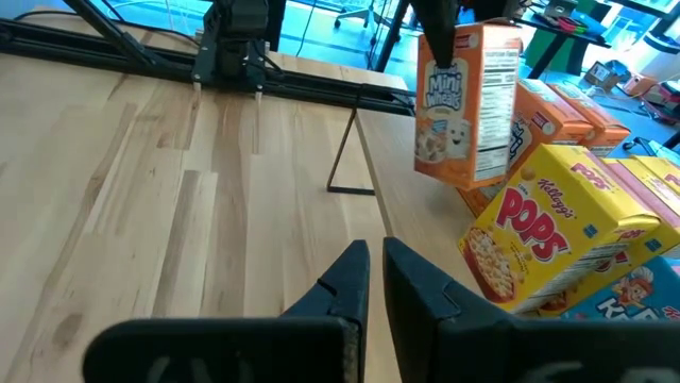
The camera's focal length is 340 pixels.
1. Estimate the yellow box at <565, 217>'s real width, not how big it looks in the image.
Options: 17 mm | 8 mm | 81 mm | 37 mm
81 mm
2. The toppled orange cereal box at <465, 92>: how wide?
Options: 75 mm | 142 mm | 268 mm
75 mm
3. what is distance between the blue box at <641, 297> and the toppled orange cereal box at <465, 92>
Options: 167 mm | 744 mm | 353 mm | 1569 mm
167 mm
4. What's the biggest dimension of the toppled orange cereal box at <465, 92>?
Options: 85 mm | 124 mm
124 mm
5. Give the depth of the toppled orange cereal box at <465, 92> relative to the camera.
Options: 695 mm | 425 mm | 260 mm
260 mm
